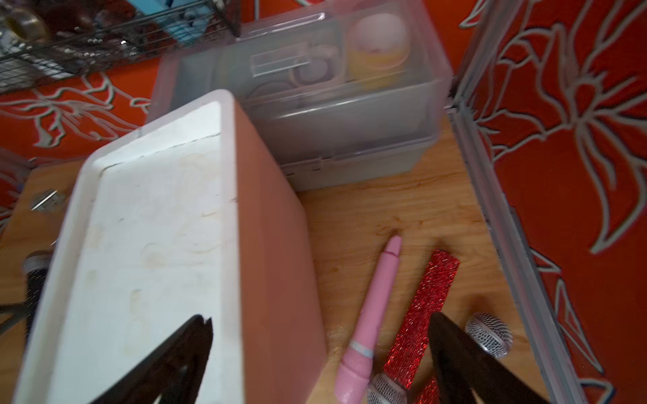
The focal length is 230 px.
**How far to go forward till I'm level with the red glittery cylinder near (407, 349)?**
13.1 centimeters

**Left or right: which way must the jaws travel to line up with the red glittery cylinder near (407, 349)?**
right

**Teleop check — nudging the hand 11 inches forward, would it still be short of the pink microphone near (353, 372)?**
no

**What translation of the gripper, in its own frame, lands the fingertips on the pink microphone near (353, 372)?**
right 4.7 centimeters; down 25.4 centimeters; forward 11.7 centimeters

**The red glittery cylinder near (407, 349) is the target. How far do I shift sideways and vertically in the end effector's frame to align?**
right 12.2 centimeters; down 22.9 centimeters

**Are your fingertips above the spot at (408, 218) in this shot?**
no

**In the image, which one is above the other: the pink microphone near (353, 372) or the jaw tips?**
the jaw tips

